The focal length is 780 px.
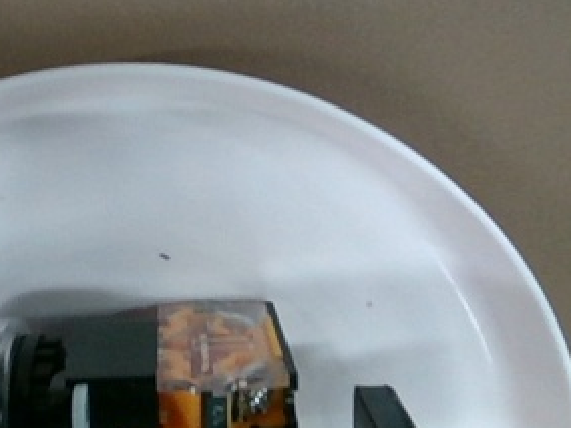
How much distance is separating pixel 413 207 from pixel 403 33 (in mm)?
36

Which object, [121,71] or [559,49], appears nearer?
[121,71]

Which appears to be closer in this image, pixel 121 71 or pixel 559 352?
pixel 121 71

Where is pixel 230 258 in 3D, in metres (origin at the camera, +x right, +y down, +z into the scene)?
(-0.012, 0.009, 0.167)

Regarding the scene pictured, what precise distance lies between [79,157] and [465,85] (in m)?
0.08

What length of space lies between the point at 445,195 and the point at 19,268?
8.8 cm

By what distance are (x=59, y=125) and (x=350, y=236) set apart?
2.53 inches

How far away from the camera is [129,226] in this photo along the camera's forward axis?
0.16 metres

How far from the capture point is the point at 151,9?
0.502 feet

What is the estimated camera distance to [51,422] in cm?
14.2

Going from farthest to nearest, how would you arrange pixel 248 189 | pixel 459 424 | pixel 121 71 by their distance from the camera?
pixel 459 424
pixel 248 189
pixel 121 71

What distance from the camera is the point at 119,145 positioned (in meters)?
0.15

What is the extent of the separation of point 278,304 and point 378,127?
43mm

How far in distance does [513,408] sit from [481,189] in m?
0.05

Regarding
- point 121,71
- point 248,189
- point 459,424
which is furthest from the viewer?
point 459,424

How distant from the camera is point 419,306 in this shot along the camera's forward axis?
17.5 centimetres

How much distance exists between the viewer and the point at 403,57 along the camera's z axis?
6.49 inches

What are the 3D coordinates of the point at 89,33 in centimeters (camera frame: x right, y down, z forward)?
(-4.0, -3.7, 15.2)

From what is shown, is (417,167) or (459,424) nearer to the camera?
(417,167)

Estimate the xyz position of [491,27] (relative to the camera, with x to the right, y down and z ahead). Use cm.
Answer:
(4.3, -3.9, 16.6)

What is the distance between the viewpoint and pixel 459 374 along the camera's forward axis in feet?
0.59

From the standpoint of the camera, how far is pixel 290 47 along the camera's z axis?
16.0 centimetres

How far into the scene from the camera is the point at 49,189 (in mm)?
154
